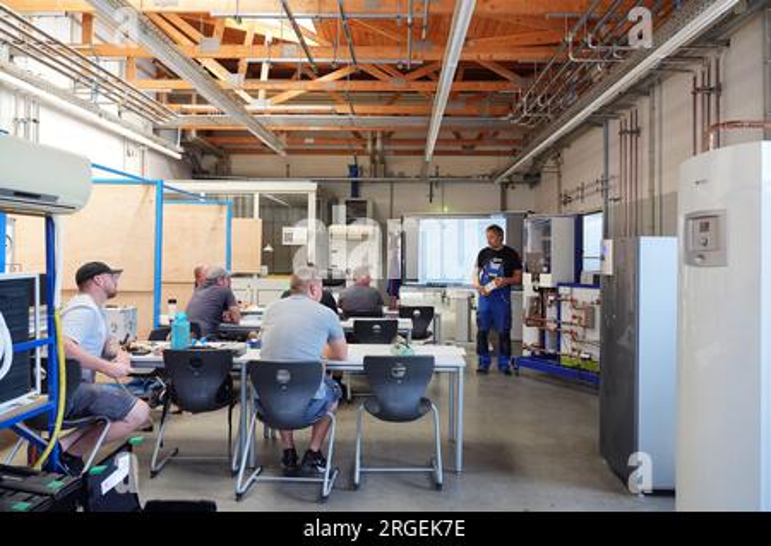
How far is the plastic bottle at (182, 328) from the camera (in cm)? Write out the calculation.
Endpoints: (180, 311), (180, 349)
Actual size ≈ 24.3 cm
Size in the image = 349 − 311 = 38 px
Focal length ≈ 560 px
Distance = focal length × actual size / size in the image = 560 × 24.3 / 38 = 358.1 cm
